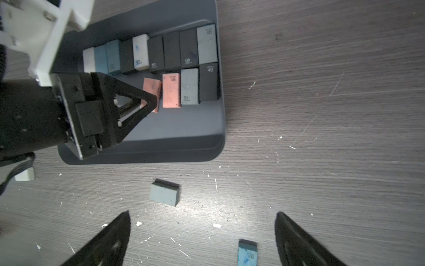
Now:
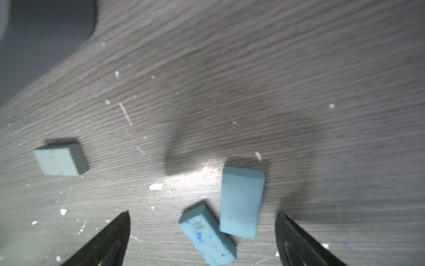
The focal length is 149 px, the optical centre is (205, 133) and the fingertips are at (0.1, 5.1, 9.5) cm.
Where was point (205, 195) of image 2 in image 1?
[245, 238]
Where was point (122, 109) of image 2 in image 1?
[215, 182]
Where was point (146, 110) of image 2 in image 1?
[228, 187]
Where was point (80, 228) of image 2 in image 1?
[145, 238]
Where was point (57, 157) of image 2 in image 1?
[166, 193]
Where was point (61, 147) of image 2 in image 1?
[172, 188]
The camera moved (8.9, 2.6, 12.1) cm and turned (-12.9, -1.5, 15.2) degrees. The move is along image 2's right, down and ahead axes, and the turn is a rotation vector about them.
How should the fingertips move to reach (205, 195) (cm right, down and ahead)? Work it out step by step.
In image 1: (245, 238)
Lens distortion: small
Corrected for the turn = (245, 238) rotated by (12.9, 1.5, -15.2) degrees = (264, 182)
Parallax in x = 264 - 205 = 59 px
Pixels from centre = 264 - 205 = 59 px
Depth = (focal length * move right - pixels from centre * move ahead) / parallax = (149 * 8.9 - 59 * 12.1) / 59 = (1326.1 - 713.9) / 59 = 612.2 / 59 = 10.4 cm
Right of the camera ≈ 0.0 cm
Down from the camera ≈ 4.0 cm
Offset = (right, down, depth) - fingertips = (0.0, 4.0, 10.4) - (0.1, 5.1, 9.5) = (-0.1, -1.1, 0.9) cm
If I closed now, would that point be between the fingertips? maybe
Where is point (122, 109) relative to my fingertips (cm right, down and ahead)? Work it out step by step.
In image 1: (215, 182)
Lens distortion: small
Corrected for the turn = (215, 182) rotated by (12.9, 1.5, -15.2) degrees = (226, 143)
Parallax in x = 226 - 122 = 104 px
Pixels from centre = 226 - 205 = 21 px
Depth = (focal length * move right - pixels from centre * move ahead) / parallax = (149 * 8.9 - 21 * 12.1) / 104 = (1326.1 - 254.1) / 104 = 1072 / 104 = 10.3 cm
Right of the camera = (x - centre x) * depth / focal length = (122 - 205) * 10.3 / 149 = -5.7 cm
Down from the camera = (y - centre y) * depth / focal length = (109 - 133) * 10.3 / 149 = -1.7 cm
Offset = (right, down, depth) - fingertips = (-5.7, -1.7, 10.3) - (0.1, 5.1, 9.5) = (-5.8, -6.8, 0.8) cm
If I closed now, would that point be between the fingertips? no
